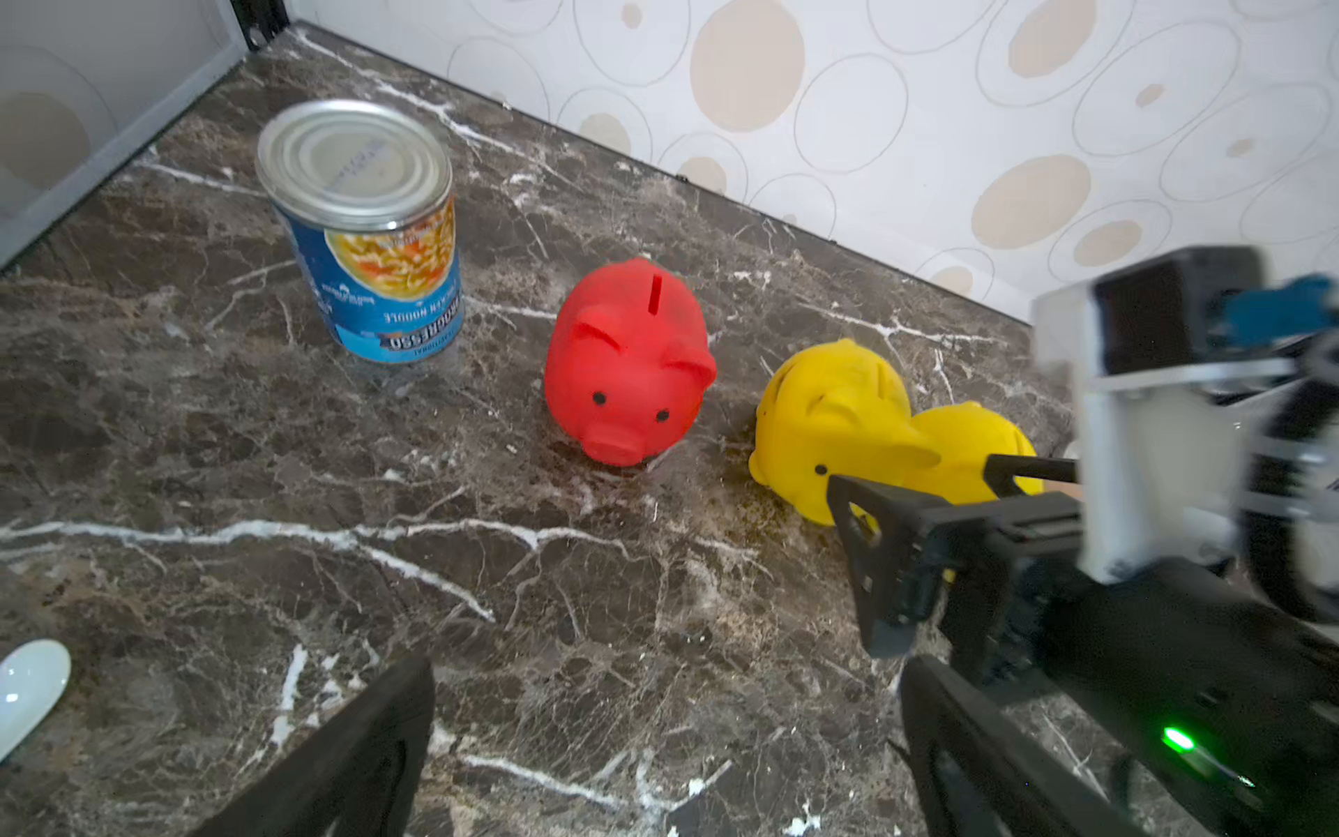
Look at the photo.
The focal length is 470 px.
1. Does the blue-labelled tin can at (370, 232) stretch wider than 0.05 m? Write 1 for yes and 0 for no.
1
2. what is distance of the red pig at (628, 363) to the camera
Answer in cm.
about 25 cm
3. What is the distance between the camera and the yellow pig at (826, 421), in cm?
about 28 cm
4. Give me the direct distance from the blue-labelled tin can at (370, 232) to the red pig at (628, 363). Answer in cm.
about 14 cm
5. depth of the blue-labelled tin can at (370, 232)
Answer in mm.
about 224 mm
